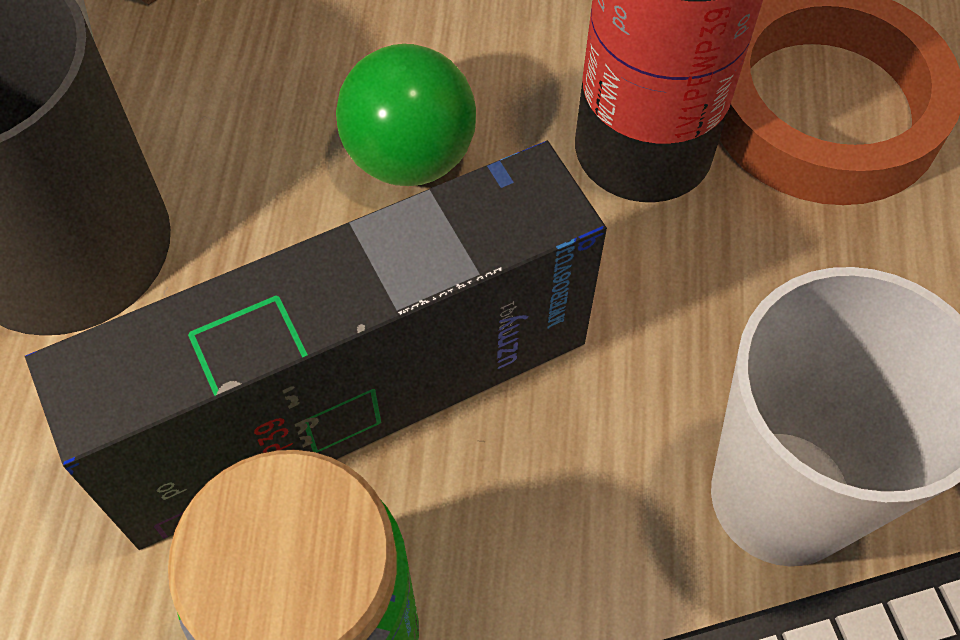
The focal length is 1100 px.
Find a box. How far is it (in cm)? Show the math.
Position in the image: (326, 339)
Edge pixels: (61, 461), (604, 236)
Apparent span = sqrt((604 - 61)^2 + (461 - 236)^2) = 588 px
Actual span ≈ 18.0 cm
Depth = focal length * actual span / apparent span = 1100 * 18.0 / 588 = 33.7 cm
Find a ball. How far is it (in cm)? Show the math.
Position in the image: (406, 114)
Edge pixels: (406, 44), (406, 185)
Apparent span = 185 - 44 = 141 px
Actual span ≈ 5.5 cm
Depth = focal length * actual span / apparent span = 1100 * 5.5 / 141 = 42.9 cm
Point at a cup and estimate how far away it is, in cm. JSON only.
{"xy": [839, 412], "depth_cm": 38.6}
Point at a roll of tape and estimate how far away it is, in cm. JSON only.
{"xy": [846, 164], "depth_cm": 44.3}
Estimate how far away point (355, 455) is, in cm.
40.8
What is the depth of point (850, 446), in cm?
39.1
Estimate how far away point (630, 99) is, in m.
0.41
